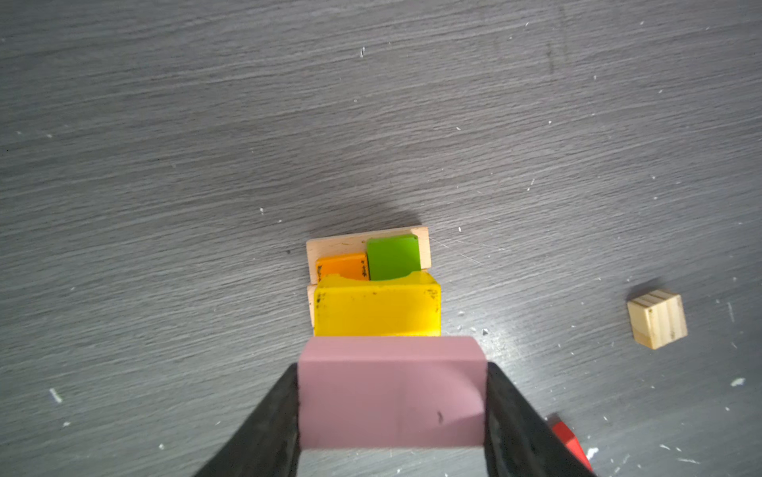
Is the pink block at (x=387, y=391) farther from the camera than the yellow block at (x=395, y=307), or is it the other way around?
The yellow block

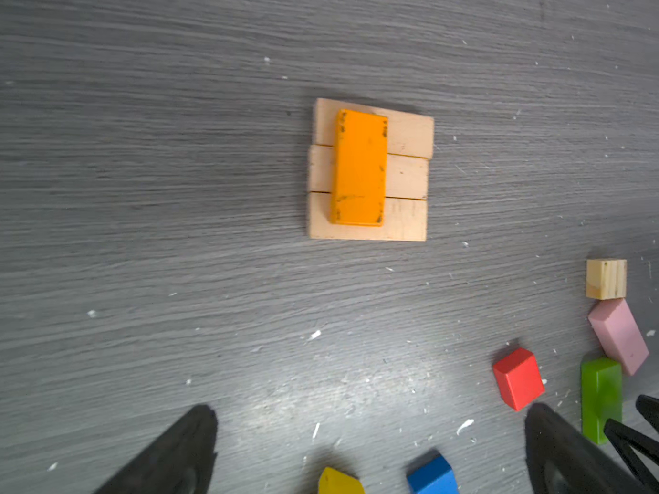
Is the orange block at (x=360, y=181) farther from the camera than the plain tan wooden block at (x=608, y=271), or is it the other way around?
The plain tan wooden block

